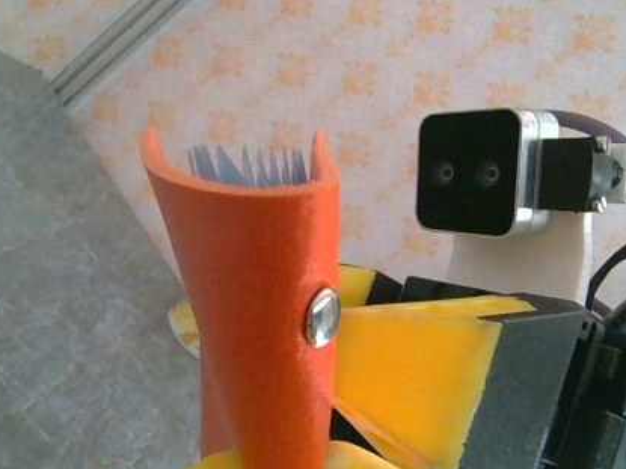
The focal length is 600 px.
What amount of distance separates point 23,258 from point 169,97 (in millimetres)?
416

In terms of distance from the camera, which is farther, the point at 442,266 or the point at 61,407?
the point at 442,266

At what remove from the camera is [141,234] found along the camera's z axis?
762 millimetres

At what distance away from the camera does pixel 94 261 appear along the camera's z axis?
607mm

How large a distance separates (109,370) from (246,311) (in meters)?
0.49

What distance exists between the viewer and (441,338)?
0.402ft

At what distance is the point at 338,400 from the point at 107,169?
0.82 meters

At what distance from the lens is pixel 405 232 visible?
762mm

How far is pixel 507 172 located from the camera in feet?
0.64

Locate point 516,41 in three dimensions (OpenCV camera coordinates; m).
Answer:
(0.250, -0.237, 0.753)

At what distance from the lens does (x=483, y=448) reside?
124 mm

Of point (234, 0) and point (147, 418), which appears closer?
point (147, 418)

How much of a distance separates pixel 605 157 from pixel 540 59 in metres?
0.61

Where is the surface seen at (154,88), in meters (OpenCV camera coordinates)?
(-0.230, -0.211, 0.860)

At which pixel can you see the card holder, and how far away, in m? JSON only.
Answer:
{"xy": [260, 311], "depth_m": 0.060}

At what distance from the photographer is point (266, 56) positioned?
2.702ft

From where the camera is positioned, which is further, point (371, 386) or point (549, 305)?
point (549, 305)

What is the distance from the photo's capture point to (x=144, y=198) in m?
0.85
